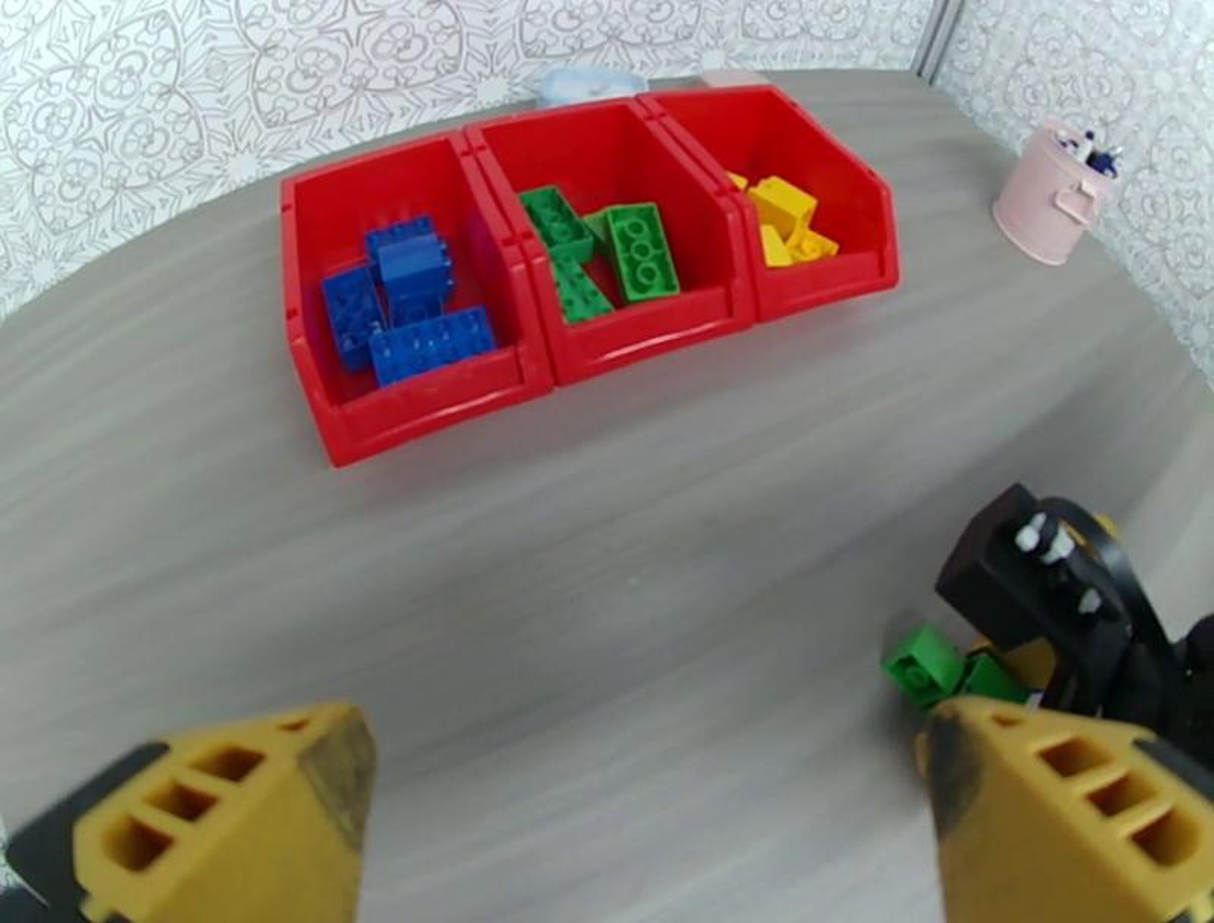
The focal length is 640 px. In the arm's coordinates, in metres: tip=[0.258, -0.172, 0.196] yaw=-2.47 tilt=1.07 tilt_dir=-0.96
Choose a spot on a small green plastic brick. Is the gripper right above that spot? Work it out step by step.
Small green plastic brick: at (635, 225)
Going straight down, the gripper lands at: (591, 789)
Offset right in the picture ≈ 0.012 m
Offset up in the picture ≈ 0.309 m
Picture right, in the arm's axes = (cos(yaw), sin(yaw)) = (cos(-2.47), sin(-2.47)) = (-0.783, -0.622)
Picture up, in the arm's axes = (-sin(yaw), cos(yaw)) = (0.622, -0.783)
Move = offset right · picture right + offset up · picture up = 0.012 · (-0.783, -0.622) + 0.309 · (0.622, -0.783) = (0.183, -0.249) m
New position = tip + move = (0.258, -0.172) + (0.183, -0.249) = (0.441, -0.421) m
Length of the move = √(0.183² + (-0.249)²) = 0.309 m
Lined up (within 0.02 m)? 0.309 ≥ 0.02, so no
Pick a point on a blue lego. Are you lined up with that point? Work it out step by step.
Blue lego: at (351, 302)
Going straight down, the gripper lands at: (591, 789)
Offset right in the picture ≈ -0.152 m
Offset up in the picture ≈ 0.244 m
Picture right, in the arm's axes = (cos(yaw), sin(yaw)) = (cos(-2.47), sin(-2.47)) = (-0.783, -0.622)
Picture up, in the arm's axes = (-sin(yaw), cos(yaw)) = (0.622, -0.783)
Move = offset right · picture right + offset up · picture up = -0.152 · (-0.783, -0.622) + 0.244 · (0.622, -0.783) = (0.271, -0.097) m
New position = tip + move = (0.258, -0.172) + (0.271, -0.097) = (0.529, -0.269) m
Length of the move = √(0.271² + (-0.097)²) = 0.288 m
Lined up (within 0.02 m)? 0.288 ≥ 0.02, so no
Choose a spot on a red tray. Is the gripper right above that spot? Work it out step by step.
Red tray: at (334, 204)
Going straight down, the gripper lands at: (591, 789)
Offset right in the picture ≈ -0.177 m
Offset up in the picture ≈ 0.301 m
Picture right, in the arm's axes = (cos(yaw), sin(yaw)) = (cos(-2.47), sin(-2.47)) = (-0.783, -0.622)
Picture up, in the arm's axes = (-sin(yaw), cos(yaw)) = (0.622, -0.783)
Move = offset right · picture right + offset up · picture up = -0.177 · (-0.783, -0.622) + 0.301 · (0.622, -0.783) = (0.326, -0.126) m
New position = tip + move = (0.258, -0.172) + (0.326, -0.126) = (0.584, -0.298) m
Length of the move = √(0.326² + (-0.126)²) = 0.350 m
Lined up (within 0.02 m)? 0.350 ≥ 0.02, so no
